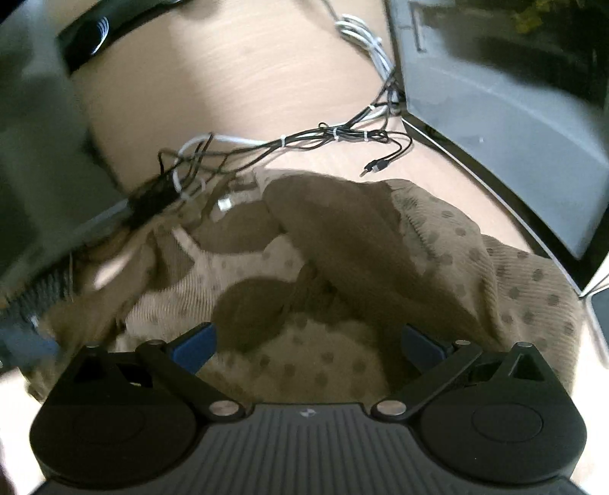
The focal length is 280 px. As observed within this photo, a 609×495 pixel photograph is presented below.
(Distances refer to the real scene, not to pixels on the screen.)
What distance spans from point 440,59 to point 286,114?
0.25 m

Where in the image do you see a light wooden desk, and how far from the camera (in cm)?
(244, 80), 35.0 cm

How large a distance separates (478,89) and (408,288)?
201mm

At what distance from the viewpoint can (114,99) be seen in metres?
0.31

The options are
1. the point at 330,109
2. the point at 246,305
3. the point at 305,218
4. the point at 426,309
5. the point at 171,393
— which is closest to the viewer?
the point at 171,393

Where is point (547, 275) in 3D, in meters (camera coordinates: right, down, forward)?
(0.162, 0.010, 0.143)

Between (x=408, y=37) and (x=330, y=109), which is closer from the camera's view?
(x=408, y=37)

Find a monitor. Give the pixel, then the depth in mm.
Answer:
[506, 110], 171 mm

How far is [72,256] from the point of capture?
0.33m

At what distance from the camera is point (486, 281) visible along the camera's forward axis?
153mm

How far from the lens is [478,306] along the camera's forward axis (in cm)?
14.6

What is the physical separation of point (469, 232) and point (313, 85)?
328mm

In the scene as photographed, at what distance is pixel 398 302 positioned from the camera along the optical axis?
0.548 feet

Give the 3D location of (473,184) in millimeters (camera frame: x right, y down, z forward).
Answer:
(188, -87, 279)

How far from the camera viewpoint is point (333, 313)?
0.637 feet

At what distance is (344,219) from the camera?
0.22 metres

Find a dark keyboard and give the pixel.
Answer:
(50,293)

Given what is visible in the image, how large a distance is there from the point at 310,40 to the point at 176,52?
7.68 inches

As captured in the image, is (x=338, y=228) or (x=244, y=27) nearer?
(x=338, y=228)

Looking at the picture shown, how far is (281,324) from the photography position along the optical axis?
0.639ft
